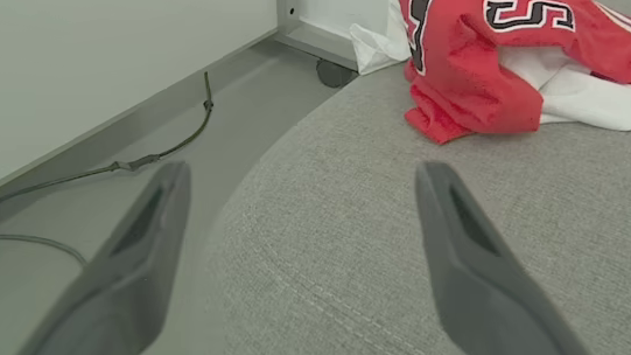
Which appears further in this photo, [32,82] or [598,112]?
[32,82]

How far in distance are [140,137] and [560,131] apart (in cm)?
69.8

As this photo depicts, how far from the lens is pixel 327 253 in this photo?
0.313 meters

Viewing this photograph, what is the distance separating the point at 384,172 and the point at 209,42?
0.624 metres

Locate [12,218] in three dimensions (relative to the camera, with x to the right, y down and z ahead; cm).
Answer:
(-41.0, 5.6, 76.2)

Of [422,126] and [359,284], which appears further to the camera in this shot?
[422,126]

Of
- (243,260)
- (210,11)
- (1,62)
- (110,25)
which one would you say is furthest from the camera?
(210,11)

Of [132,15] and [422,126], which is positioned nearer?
[422,126]

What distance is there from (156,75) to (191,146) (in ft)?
0.418

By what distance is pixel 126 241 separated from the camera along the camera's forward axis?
84 mm

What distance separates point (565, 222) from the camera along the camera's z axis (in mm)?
295

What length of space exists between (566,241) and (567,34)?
0.118 m

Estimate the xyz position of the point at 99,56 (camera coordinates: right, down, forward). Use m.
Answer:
(-0.282, -0.158, 0.722)

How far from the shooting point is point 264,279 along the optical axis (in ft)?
1.064

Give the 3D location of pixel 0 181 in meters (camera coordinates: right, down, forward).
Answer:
(-0.387, 0.005, 0.686)

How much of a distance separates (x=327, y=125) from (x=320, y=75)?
655 millimetres

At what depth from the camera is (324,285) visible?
30.6cm

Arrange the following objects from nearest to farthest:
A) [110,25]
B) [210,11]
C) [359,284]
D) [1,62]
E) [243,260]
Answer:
[359,284], [243,260], [1,62], [110,25], [210,11]

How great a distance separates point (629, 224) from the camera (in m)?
0.291

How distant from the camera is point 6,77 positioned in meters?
0.629

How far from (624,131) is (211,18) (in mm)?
665

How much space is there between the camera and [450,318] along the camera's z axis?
0.286 ft

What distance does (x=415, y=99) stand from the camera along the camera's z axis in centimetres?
36.1
